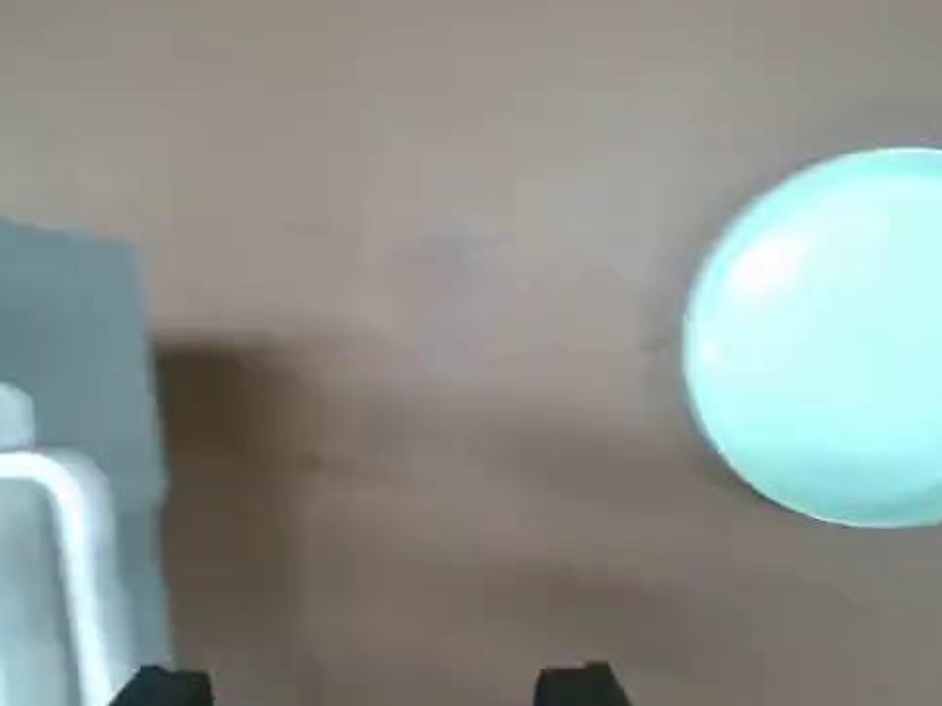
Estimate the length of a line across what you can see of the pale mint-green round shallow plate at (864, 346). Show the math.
True span ≈ 18.9 cm
Edges: (863, 153), (863, 525)
Span in the image = 525 - 153 = 372 px
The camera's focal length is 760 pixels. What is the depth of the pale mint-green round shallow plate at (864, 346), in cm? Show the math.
Distance from the camera = focal length * true span / span in the image = 760 * 18.9 / 372 = 38.6 cm
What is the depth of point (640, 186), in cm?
40.2
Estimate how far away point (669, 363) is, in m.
0.412
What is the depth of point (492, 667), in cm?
46.2
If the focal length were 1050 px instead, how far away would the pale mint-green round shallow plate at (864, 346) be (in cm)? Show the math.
Distance from the camera = focal length * true span / span in the image = 1050 * 18.9 / 372 = 53.3 cm
